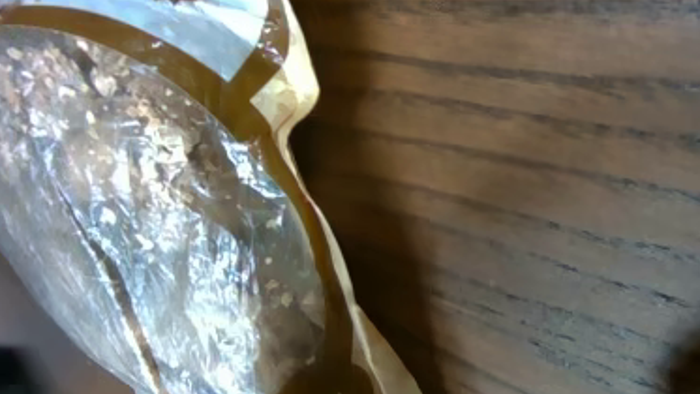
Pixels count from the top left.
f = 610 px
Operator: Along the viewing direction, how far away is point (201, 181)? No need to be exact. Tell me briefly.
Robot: Depth: 4 inches.
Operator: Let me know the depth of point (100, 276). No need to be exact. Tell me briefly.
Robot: 5 inches, roughly.
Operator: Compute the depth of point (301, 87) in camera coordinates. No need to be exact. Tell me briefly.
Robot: 4 inches.
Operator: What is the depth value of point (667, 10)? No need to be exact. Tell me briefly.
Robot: Roughly 3 inches from the viewpoint.
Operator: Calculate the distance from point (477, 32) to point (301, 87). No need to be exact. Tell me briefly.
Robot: Around 1 inch.
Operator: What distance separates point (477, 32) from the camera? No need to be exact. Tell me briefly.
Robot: Depth: 4 inches.
